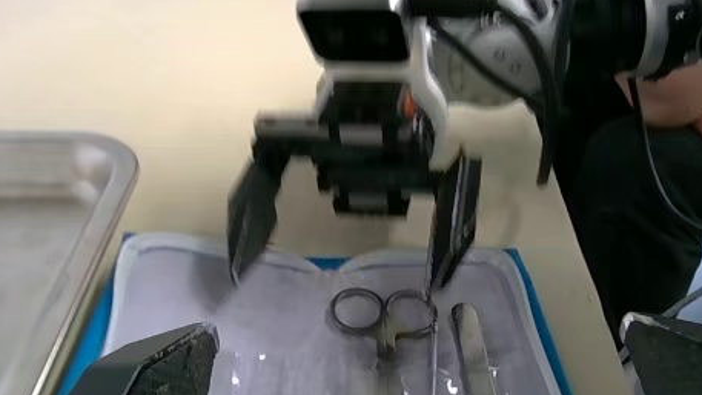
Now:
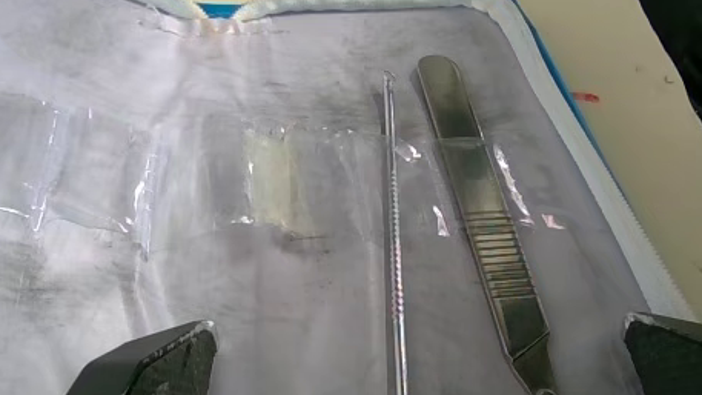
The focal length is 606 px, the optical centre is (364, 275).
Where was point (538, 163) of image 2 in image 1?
[522, 383]
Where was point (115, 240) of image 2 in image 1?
out of view
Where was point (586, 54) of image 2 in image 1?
[566, 295]
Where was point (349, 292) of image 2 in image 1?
out of view
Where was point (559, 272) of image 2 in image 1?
out of view
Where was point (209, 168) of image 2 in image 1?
[327, 383]
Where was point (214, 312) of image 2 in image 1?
out of view
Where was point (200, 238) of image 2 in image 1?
out of view
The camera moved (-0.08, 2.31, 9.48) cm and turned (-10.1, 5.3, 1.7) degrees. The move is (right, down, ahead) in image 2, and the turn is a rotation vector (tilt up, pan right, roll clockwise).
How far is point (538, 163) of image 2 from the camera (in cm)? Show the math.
Same point in image 1: (522, 383)
Lens distortion: small
Corrected for the turn = (522, 383) rotated by (10.1, -5.3, -1.7) degrees = (463, 270)
Disparity in y = 270 − 163 = 107 px
Pixels from centre = 270 − 275 = -5 px
Depth = (focal length × move down − pixels from centre × move ahead) ÷ disparity = (606 × 2.31 − (-5) × 9.48) ÷ 107 = (1399.86 − (-47.4)) ÷ 107 = 1447.26 ÷ 107 = 13.5 cm
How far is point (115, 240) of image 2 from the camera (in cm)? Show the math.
Same point in image 1: out of view, so can't triangulate
Estimated depth ≈ 11.1 cm
